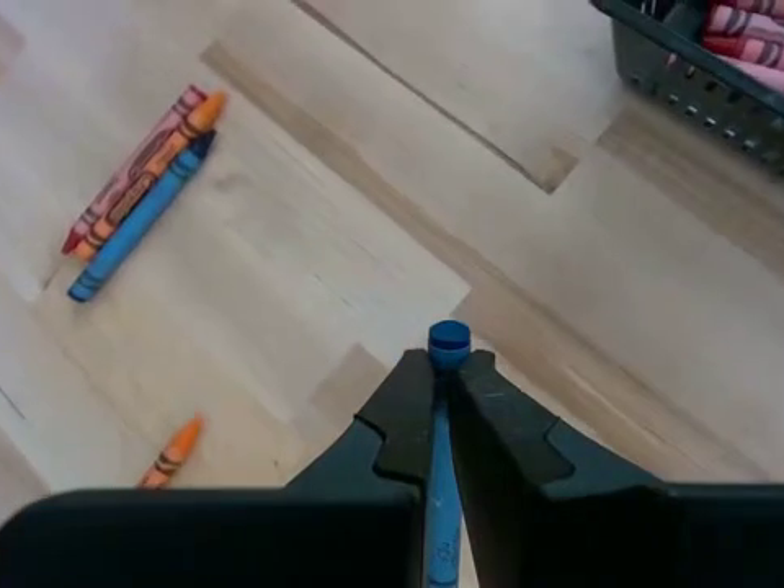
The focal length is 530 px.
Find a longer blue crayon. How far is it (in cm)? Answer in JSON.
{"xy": [133, 229], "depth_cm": 21.8}
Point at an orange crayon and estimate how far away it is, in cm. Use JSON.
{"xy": [198, 123], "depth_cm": 21.7}
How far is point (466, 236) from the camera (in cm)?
19.7
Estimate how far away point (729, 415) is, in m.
0.173
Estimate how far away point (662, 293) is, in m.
0.182
